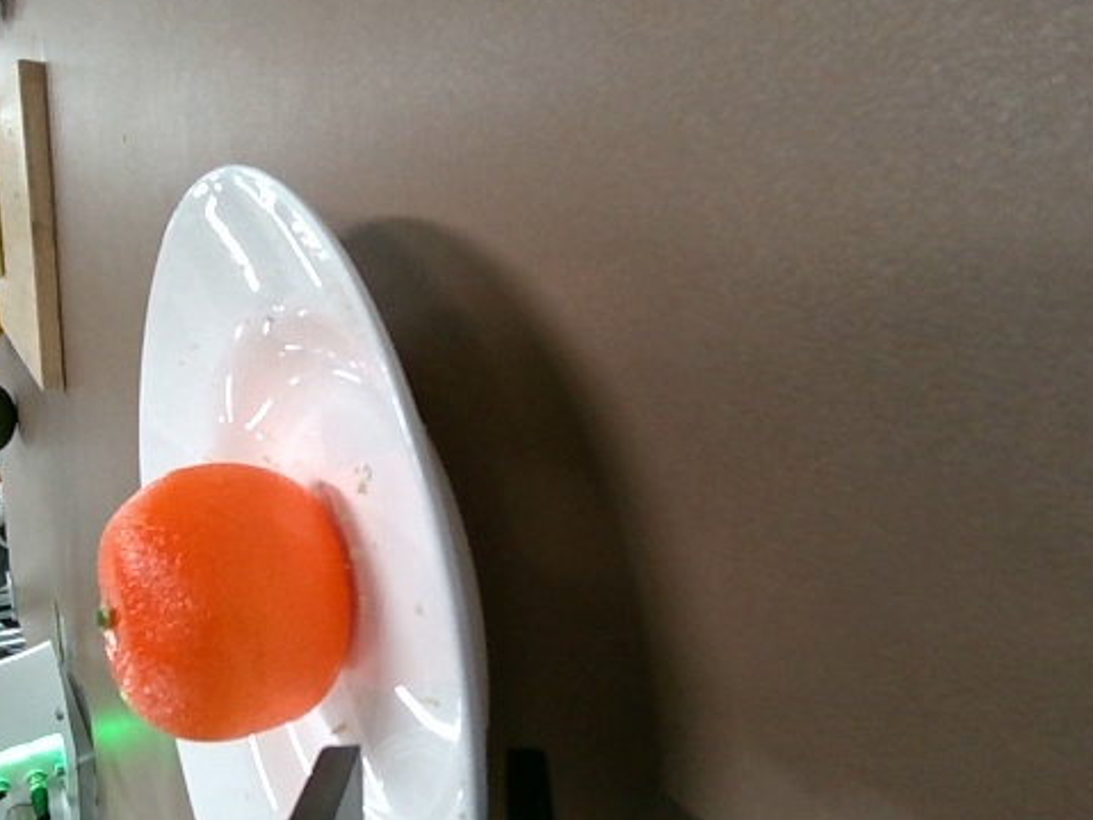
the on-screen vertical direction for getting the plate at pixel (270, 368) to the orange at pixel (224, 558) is down
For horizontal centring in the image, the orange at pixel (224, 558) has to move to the right.
